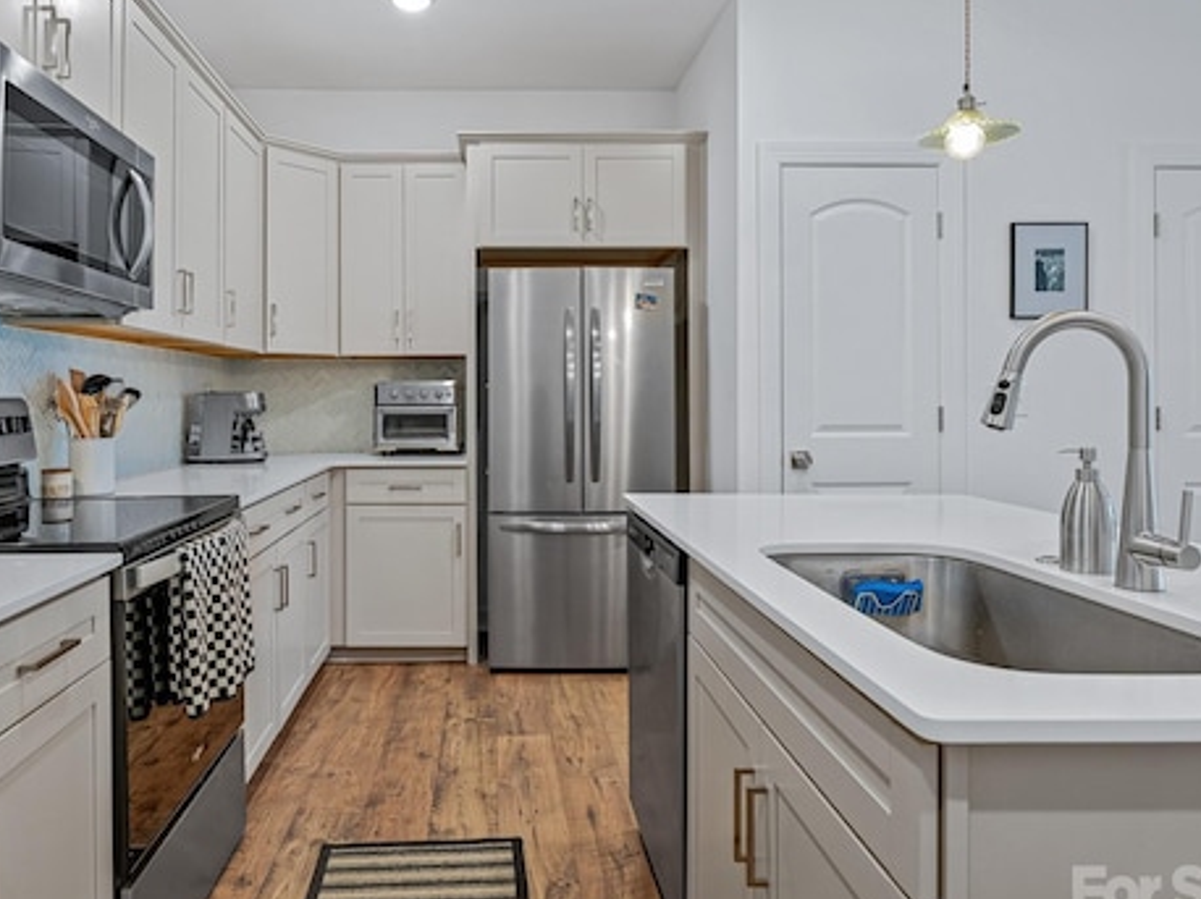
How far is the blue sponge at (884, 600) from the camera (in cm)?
170.6
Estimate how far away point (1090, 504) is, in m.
1.433
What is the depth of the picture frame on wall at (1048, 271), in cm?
344.5
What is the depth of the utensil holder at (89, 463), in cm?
256.1
